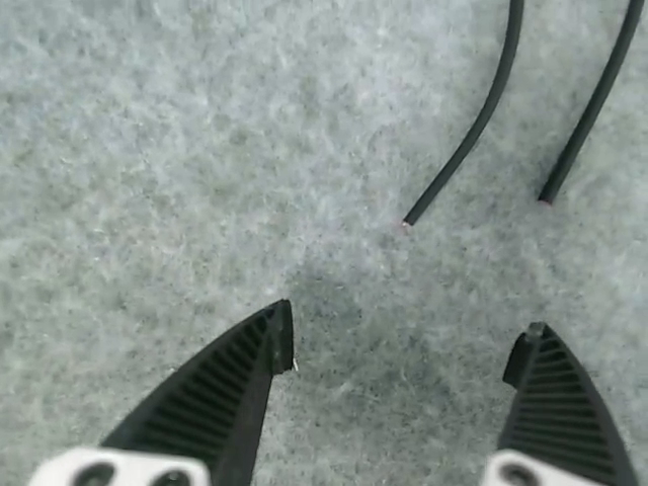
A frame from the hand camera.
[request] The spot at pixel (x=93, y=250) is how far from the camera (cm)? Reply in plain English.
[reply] The distance from the camera to the spot at pixel (x=93, y=250) is 13.0 centimeters.
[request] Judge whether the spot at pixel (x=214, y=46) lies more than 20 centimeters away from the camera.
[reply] No.
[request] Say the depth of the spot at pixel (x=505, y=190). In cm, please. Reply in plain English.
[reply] In camera coordinates, the spot at pixel (x=505, y=190) has a depth of 15.0 centimeters.
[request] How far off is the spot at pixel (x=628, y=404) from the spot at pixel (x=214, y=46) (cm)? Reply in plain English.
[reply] As the crow flies, the spot at pixel (x=214, y=46) to the spot at pixel (x=628, y=404) is 18.1 centimeters.
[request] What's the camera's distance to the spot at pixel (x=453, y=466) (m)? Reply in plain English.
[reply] The spot at pixel (x=453, y=466) has a depth from the camera of 0.150 meters.
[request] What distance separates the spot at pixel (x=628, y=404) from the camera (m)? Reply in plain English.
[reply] The spot at pixel (x=628, y=404) has a depth from the camera of 0.161 meters.
